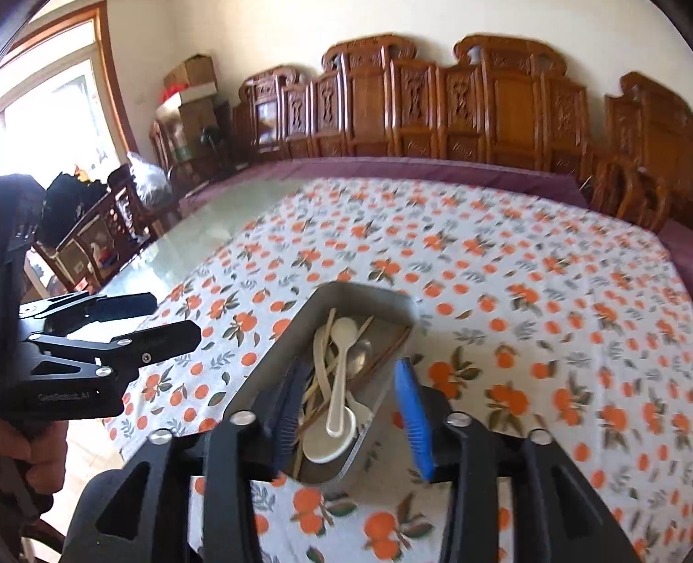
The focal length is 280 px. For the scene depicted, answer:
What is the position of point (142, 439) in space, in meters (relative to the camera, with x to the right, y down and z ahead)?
(-0.260, 0.194, 0.244)

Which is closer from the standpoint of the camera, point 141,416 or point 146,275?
point 141,416

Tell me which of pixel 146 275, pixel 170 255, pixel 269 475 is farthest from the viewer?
pixel 170 255

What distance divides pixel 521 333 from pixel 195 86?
2197mm

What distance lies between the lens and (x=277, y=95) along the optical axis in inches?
56.79

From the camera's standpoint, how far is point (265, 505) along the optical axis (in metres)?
0.186

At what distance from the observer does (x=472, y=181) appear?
0.913 meters

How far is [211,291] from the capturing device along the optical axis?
18.06 inches

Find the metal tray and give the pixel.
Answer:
(261,376)

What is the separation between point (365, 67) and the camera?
112.6 centimetres

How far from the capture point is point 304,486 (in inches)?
7.77

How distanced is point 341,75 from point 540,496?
1.637m

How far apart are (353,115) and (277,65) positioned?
689mm

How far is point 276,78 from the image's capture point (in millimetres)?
1374

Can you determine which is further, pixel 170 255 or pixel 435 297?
pixel 170 255

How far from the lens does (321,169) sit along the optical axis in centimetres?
128.7

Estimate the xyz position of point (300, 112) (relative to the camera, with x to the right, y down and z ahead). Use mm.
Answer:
(-273, -1002, 1429)

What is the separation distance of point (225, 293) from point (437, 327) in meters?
0.338
